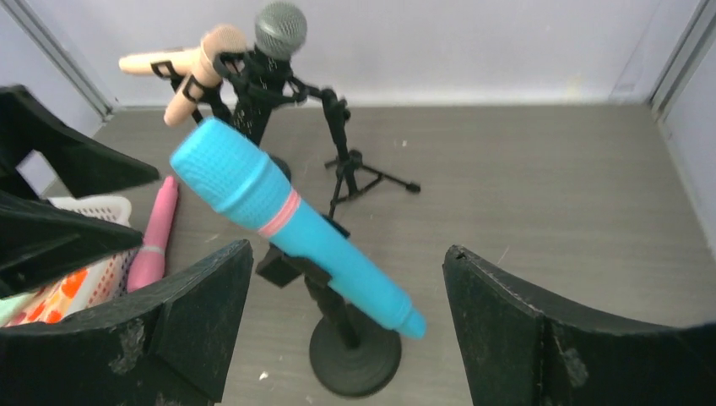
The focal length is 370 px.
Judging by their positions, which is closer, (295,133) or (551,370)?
(551,370)

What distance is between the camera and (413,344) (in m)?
0.428

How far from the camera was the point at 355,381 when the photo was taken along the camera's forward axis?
1.316ft

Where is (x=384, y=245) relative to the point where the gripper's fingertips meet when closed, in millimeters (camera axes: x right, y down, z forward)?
(47, 36, 367)

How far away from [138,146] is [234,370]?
554 mm

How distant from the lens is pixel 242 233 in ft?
1.879

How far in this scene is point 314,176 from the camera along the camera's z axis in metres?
0.623

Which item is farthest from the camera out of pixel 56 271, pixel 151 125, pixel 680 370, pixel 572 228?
pixel 151 125

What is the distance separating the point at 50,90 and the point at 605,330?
1068 mm

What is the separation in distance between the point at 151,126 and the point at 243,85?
0.568 meters

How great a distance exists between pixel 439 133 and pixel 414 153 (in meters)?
0.063

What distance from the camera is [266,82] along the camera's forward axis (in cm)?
36.8

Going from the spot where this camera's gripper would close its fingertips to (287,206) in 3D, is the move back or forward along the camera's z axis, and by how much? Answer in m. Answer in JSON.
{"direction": "forward", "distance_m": 0.067}

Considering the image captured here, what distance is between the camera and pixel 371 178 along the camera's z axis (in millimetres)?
599

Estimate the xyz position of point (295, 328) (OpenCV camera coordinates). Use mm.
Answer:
(-73, 154, 464)

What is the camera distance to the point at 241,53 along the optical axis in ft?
1.240

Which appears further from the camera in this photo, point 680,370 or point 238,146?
point 238,146

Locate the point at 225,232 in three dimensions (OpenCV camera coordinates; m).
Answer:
(-0.205, 0.039, 0.582)

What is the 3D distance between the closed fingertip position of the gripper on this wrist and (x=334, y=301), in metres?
0.187

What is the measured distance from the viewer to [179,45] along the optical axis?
737 millimetres

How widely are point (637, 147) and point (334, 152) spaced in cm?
47.5

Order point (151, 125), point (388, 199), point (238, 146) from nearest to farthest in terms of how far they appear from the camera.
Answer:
point (238, 146) → point (388, 199) → point (151, 125)

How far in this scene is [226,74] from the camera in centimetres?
34.8

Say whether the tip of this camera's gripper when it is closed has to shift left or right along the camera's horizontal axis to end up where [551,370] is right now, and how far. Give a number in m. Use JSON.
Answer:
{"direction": "right", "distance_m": 0.041}

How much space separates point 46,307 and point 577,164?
2.575 ft

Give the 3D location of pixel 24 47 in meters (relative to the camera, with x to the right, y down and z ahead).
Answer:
(-0.682, -0.330, 0.749)

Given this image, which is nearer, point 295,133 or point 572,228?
point 572,228
